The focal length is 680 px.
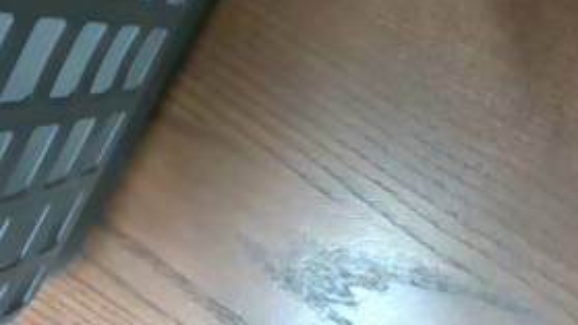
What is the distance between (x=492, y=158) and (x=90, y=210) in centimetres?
17.1

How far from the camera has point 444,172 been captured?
0.277 metres

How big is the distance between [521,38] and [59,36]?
173 millimetres

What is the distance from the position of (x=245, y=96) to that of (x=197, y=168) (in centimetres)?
3.9

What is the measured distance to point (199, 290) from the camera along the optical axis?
313 mm

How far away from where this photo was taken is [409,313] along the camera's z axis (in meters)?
0.286

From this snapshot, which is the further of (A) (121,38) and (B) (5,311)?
(B) (5,311)

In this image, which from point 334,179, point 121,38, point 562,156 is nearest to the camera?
point 121,38

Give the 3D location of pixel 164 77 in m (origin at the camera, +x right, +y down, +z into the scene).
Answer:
(-0.052, -0.037, 0.298)

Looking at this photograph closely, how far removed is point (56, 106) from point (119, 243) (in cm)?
12.1

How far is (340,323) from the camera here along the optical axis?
0.295m

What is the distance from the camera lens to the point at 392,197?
0.284 m

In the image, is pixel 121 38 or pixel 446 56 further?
pixel 446 56

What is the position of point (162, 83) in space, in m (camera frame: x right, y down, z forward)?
(-0.053, -0.034, 0.298)

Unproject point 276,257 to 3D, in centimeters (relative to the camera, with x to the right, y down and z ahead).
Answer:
(-0.4, 4.2, 30.1)

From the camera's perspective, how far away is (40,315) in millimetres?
338

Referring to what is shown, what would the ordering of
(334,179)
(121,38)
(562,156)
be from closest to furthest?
(121,38) → (562,156) → (334,179)

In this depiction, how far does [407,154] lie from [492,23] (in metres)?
0.064

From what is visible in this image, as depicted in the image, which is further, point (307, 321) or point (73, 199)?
point (307, 321)

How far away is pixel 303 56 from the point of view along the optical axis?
0.957 ft

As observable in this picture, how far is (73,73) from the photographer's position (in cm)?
21.4

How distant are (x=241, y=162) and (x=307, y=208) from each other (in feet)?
0.118

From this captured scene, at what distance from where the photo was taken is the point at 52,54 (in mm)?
197
